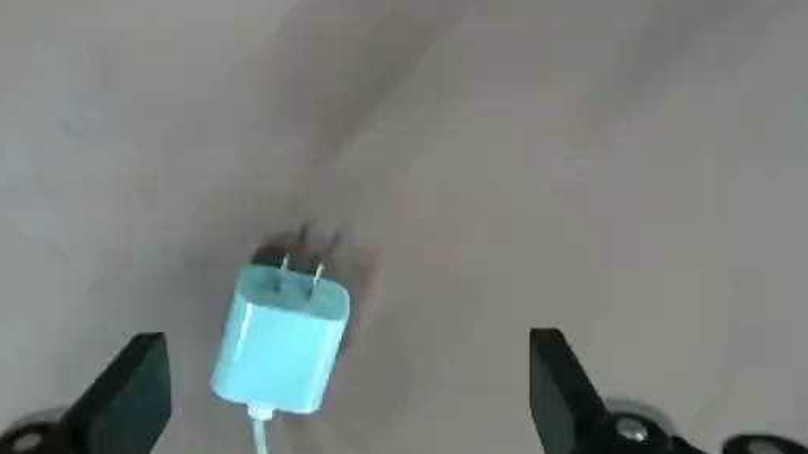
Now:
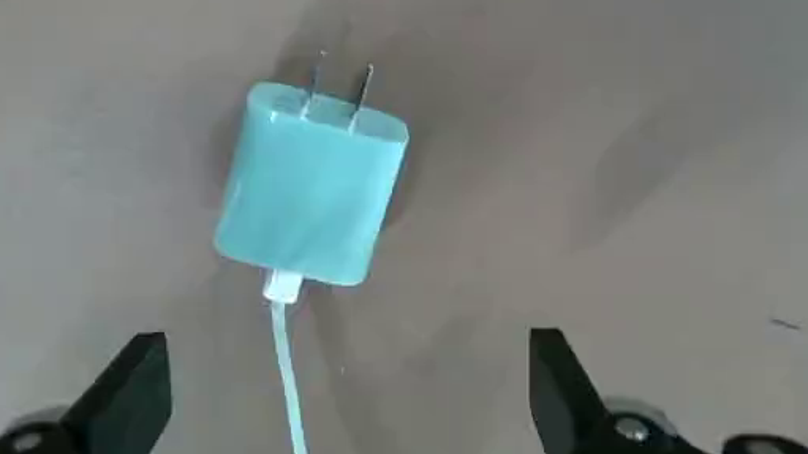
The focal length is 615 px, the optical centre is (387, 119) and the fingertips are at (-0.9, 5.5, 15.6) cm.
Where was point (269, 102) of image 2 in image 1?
[251, 291]
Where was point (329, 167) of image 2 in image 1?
[290, 342]
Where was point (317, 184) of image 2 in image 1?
[283, 352]
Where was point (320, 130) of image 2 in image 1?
[285, 316]
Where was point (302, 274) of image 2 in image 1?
[273, 407]
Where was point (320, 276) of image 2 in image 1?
[286, 407]
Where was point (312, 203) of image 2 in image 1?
[279, 364]
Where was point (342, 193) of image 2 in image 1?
[299, 359]
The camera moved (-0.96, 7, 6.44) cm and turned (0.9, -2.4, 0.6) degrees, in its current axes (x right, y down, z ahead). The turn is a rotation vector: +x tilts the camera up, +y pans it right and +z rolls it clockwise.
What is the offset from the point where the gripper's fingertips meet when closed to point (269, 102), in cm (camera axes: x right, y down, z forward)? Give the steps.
Same point in image 1: (251, 291)
Lens distortion: small
Corrected for the turn = (251, 291) rotated by (-0.9, 2.4, -0.6) degrees = (279, 301)
Parallax in y = 301 - 102 = 199 px
Pixels from centre = 301 - 119 = 182 px
Depth = (focal length * move down - pixels from centre * move ahead) / parallax = (615 * 7 - 182 * 6.44) / 199 = (4305 - 1172.08) / 199 = 3132.92 / 199 = 15.7 cm
Right of the camera = (x - centre x) * depth / focal length = (269 - 387) * 15.7 / 615 = -3.0 cm
Down from the camera = (y - centre y) * depth / focal length = (102 - 119) * 15.7 / 615 = -0.4 cm
From the fingertips = (right, down, depth) - fingertips = (-3.0, -0.4, 15.7) - (-0.9, 5.5, 15.6) = (-2.1, -5.9, 0.1) cm
Is that point where the fingertips would close? no
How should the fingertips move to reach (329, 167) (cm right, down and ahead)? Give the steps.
Same point in image 1: (290, 342)
Lens distortion: small
Corrected for the turn = (290, 342) rotated by (-0.9, 2.4, -0.6) degrees = (318, 353)
Parallax in y = 353 - 167 = 186 px
Pixels from centre = 353 - 119 = 234 px
Depth = (focal length * move down - pixels from centre * move ahead) / parallax = (615 * 7 - 234 * 6.44) / 186 = (4305 - 1506.96) / 186 = 2798.04 / 186 = 15.0 cm
Right of the camera = (x - centre x) * depth / focal length = (329 - 387) * 15.0 / 615 = -1.4 cm
Down from the camera = (y - centre y) * depth / focal length = (167 - 119) * 15.0 / 615 = 1.2 cm
From the fingertips = (right, down, depth) - fingertips = (-1.4, 1.2, 15.0) - (-0.9, 5.5, 15.6) = (-0.5, -4.3, -0.6) cm
Is that point where the fingertips would close? no
